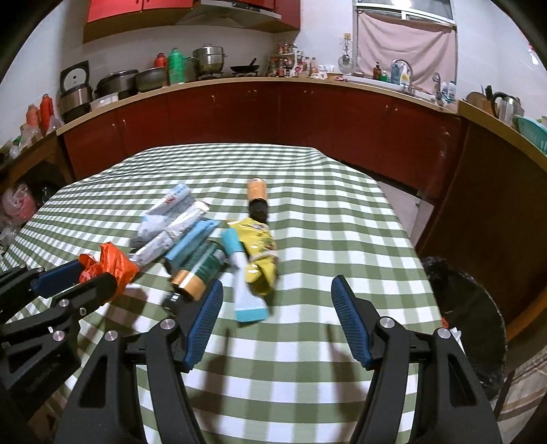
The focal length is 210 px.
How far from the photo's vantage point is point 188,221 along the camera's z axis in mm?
204

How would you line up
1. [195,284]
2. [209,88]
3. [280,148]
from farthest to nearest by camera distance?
[209,88] > [280,148] > [195,284]

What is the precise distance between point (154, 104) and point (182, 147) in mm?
842

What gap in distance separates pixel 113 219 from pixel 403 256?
1.191 ft

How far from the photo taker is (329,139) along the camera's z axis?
64.91 inches

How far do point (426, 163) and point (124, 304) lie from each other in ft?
5.758

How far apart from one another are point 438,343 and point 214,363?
0.126 metres

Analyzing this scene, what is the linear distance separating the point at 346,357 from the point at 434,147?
1.638m

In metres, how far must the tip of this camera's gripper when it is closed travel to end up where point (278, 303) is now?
0.025

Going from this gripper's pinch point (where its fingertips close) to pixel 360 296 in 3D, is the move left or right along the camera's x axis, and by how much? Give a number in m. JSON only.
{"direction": "right", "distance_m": 0.064}

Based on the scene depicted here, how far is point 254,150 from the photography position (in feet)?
1.475

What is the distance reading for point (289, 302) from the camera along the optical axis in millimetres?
146

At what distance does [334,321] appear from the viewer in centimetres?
13.4

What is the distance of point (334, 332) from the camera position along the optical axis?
0.127 m

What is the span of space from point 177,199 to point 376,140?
1.614 metres

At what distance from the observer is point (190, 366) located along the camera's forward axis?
0.060 metres

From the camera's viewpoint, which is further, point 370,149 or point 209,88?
point 370,149

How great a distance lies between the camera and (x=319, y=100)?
1.488 m

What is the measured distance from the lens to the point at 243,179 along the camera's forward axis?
0.300 metres

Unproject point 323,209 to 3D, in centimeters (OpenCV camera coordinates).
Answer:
(5.3, -2.4, 23.7)

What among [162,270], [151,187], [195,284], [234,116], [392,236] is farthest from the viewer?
[234,116]

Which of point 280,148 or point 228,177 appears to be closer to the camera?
point 228,177

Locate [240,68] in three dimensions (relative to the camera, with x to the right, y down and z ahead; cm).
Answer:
(-34.1, -148.9, 149.3)

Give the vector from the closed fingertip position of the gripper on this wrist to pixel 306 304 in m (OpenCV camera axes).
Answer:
(0.020, 0.016, 0.015)

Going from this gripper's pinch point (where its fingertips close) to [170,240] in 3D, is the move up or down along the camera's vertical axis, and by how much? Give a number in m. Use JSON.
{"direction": "up", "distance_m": 0.026}

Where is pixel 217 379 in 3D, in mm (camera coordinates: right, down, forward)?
(-37, 94, 104)

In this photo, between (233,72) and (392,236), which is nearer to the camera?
(392,236)
